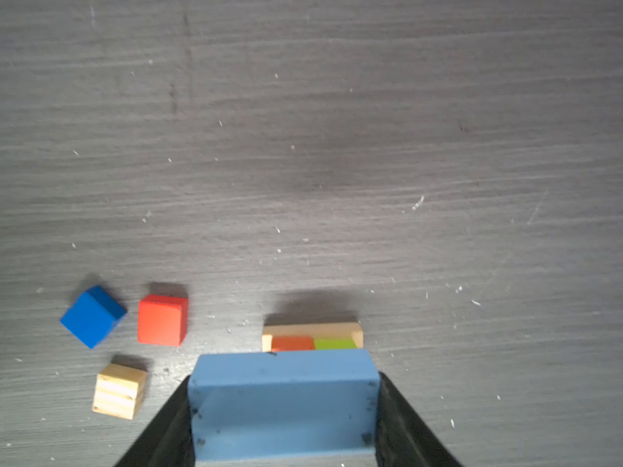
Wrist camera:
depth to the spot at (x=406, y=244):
20.4 cm
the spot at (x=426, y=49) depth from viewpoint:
18.8 cm
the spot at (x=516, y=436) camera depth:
23.1 cm
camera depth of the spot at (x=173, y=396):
6.6 cm
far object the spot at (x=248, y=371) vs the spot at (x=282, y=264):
the spot at (x=282, y=264)
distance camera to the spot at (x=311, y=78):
18.4 cm
